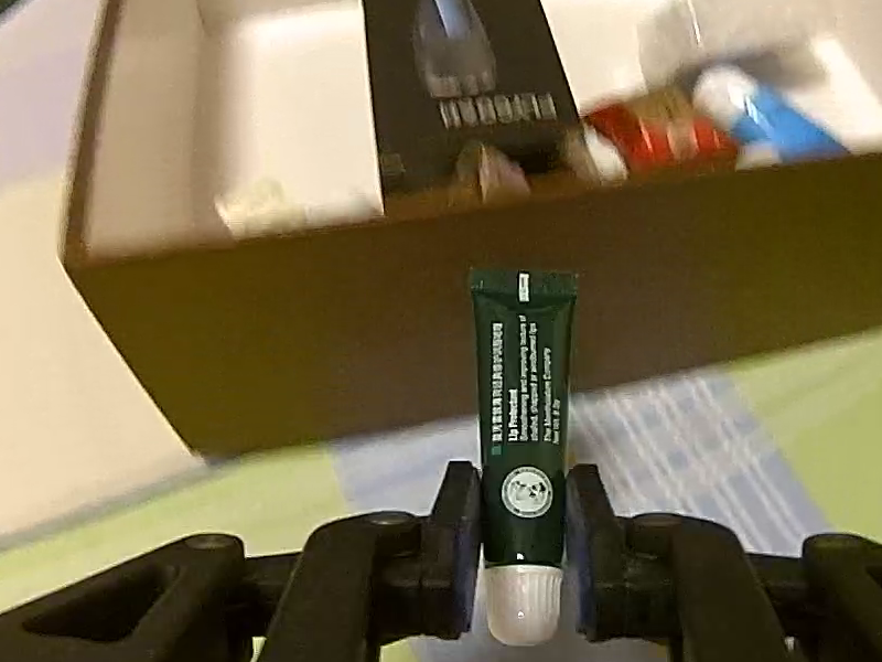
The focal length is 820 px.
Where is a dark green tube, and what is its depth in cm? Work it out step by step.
Position in the image: (522, 404)
Edges: (523, 270), (523, 646)
Size in pixels = 646 - 270 = 376 px
Actual size ≈ 6.9 cm
Depth = focal length · actual size / size in pixels = 820 · 6.9 / 376 = 15.0 cm
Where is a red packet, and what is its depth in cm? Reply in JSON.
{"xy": [659, 132], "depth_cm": 33.3}
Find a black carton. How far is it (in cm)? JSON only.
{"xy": [466, 72], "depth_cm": 31.9}
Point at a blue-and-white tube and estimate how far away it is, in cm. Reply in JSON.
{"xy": [775, 121], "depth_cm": 34.2}
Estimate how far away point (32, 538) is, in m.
0.248
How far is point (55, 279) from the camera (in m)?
0.309
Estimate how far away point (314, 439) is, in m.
0.275
